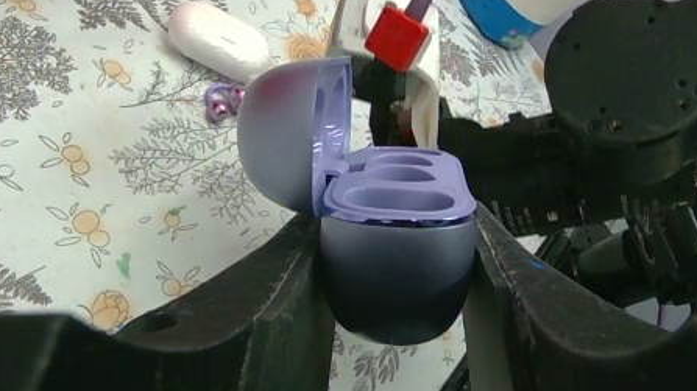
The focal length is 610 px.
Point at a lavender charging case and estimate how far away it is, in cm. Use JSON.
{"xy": [398, 201], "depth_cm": 10.8}
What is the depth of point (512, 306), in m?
0.087
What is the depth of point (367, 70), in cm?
23.3
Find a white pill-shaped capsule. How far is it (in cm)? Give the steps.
Position in the image: (211, 38)
Edges: (207, 66), (232, 17)
Span in pixels = sqrt((232 - 207)^2 + (66 - 17)^2) = 55 px
Real span: about 3.6 cm
Distance from the camera = focal length * real span / span in pixels = 610 * 3.6 / 55 = 39.9 cm
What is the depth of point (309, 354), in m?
0.095
